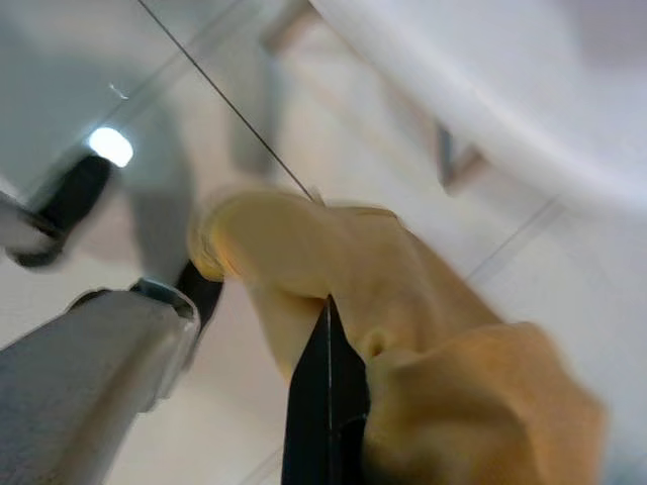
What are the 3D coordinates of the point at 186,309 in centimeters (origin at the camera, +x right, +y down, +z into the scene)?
(-10.3, 5.5, 30.7)

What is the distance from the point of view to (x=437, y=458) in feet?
0.208

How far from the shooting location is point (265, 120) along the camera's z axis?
0.625 meters

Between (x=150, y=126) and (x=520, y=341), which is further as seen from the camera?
(x=150, y=126)

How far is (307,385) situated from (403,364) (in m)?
0.018

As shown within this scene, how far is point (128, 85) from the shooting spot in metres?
0.605

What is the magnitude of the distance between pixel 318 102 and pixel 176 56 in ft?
0.724

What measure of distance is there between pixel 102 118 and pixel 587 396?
0.687 meters

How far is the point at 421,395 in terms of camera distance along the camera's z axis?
0.069 meters

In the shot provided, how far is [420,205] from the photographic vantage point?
0.649m

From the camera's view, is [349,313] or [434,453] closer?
[434,453]

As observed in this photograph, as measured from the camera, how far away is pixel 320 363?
7.7 cm

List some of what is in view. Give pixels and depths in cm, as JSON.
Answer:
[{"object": "crumpled tan-yellow cloth", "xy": [425, 353], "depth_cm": 7.5}]

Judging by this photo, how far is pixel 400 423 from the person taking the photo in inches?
2.63

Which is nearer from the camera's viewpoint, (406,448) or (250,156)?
(406,448)

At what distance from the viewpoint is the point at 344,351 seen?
0.079 metres

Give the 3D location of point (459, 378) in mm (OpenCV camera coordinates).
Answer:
(23, 24, 68)
